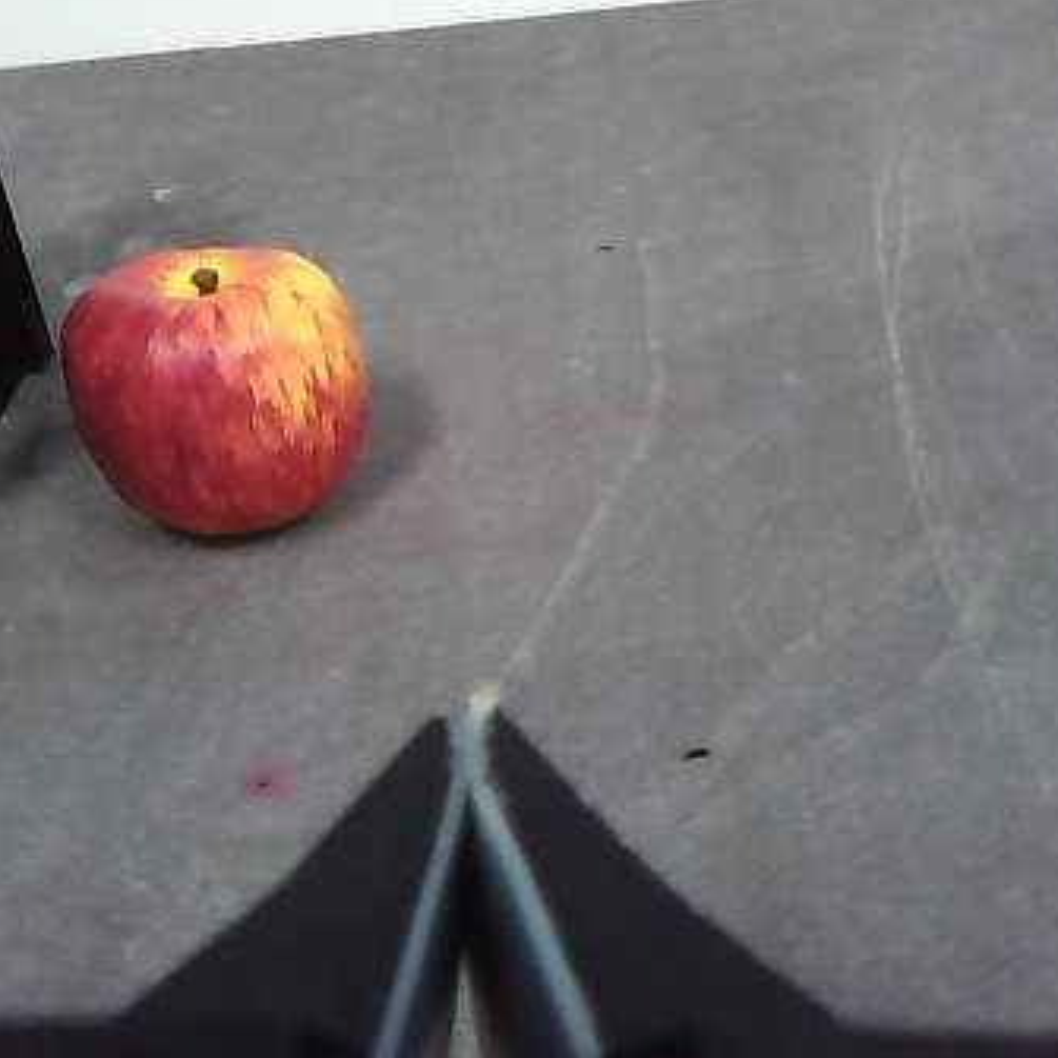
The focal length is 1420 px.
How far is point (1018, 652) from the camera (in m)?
0.306
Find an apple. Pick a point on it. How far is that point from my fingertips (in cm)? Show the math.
Where the fingertips would meet: at (472, 750), depth ≈ 13.4 cm
Apple: at (213, 361), depth ≈ 33.1 cm
Forward = object depth - fingertip depth = 33.1 - 13.4 = 19.7 cm
Right of the fingertips ≈ -6.1 cm
Down from the fingertips ≈ -5.2 cm
Total distance = √(forward² + right² + down²) = √(19.7² + (-6.1)² + (-5.2)²) = 21.3 cm
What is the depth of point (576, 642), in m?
0.323
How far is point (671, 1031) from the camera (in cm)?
7.7
